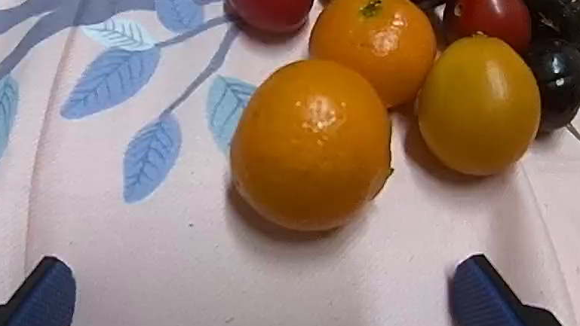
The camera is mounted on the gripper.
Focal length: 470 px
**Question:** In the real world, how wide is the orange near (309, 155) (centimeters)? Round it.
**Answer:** Approx. 4 centimeters.

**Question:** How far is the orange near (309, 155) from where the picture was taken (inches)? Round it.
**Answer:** Approx. 4 inches.

